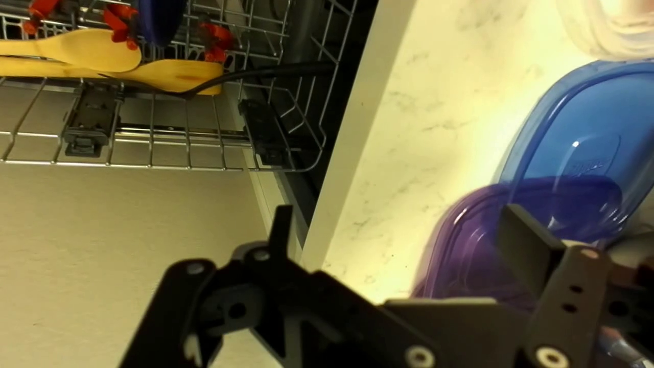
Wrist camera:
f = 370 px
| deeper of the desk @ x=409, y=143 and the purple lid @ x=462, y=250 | The purple lid. |
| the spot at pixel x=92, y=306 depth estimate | 40.7 cm. |
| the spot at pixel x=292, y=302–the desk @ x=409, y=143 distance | 17.2 cm. |
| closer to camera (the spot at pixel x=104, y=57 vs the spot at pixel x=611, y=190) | The spot at pixel x=611, y=190. |
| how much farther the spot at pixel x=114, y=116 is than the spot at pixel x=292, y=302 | 37.6 cm. |
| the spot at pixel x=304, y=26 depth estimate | 52.8 cm. |
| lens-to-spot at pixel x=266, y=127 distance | 55.3 cm. |
